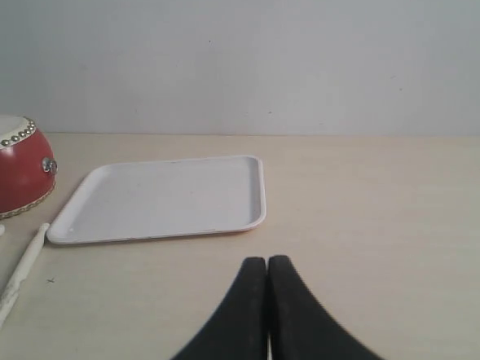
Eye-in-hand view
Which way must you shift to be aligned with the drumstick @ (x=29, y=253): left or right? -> Left.
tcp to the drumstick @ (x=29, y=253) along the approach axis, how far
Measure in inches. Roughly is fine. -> Approx. 12 inches.
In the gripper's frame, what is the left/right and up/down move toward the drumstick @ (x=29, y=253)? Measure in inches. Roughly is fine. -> 10 inches left, 7 inches down.
